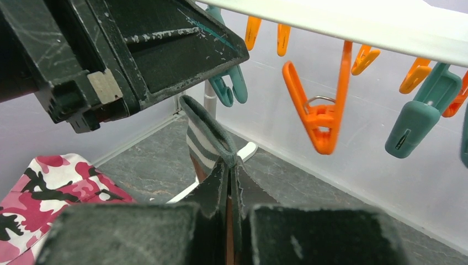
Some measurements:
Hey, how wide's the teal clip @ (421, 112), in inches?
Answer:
0.6 in
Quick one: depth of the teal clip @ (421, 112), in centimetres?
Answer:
10.9 cm
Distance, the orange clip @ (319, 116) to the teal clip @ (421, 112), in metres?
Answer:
0.045 m
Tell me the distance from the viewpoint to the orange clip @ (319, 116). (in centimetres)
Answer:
12.9 cm
